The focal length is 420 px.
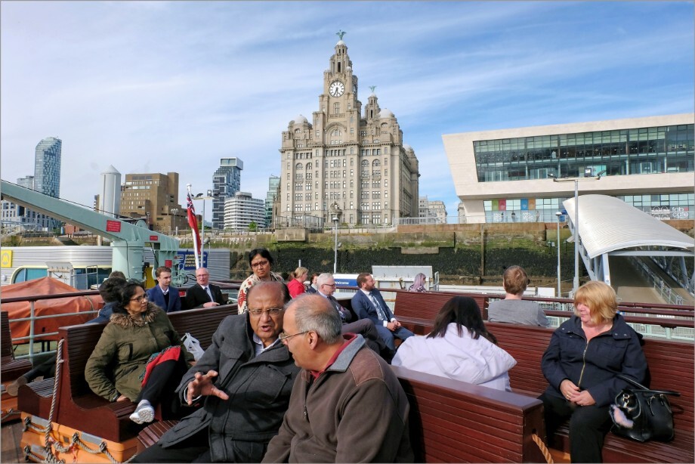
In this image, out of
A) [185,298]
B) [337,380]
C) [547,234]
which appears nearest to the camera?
[337,380]

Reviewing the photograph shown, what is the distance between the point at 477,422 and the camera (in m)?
1.89

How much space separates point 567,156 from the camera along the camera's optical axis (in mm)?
42188

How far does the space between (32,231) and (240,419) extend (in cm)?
7494

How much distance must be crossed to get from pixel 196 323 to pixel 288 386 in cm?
240

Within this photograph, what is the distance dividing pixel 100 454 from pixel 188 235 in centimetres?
5789

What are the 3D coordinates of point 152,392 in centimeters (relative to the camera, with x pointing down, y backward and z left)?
(119, -313, 145)

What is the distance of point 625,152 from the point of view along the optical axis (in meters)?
40.7

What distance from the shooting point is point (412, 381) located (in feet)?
6.93

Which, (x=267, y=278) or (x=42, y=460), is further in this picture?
(x=267, y=278)

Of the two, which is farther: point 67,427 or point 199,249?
point 199,249

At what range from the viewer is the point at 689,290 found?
1912cm

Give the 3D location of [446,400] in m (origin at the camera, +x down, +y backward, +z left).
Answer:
(0.80, -1.99, -0.47)

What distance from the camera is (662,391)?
2594 mm

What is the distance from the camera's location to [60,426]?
11.4ft

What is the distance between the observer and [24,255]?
54.7ft

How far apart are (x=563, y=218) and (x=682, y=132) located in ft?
46.4

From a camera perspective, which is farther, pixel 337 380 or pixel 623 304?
pixel 623 304

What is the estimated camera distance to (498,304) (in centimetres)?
449

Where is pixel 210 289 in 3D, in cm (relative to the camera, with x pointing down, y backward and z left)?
(93, -676, 220)

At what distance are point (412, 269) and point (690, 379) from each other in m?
20.1

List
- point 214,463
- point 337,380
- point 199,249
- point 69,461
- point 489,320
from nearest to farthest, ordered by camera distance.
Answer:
point 337,380 < point 214,463 < point 69,461 < point 489,320 < point 199,249

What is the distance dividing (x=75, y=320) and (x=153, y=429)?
5.68m
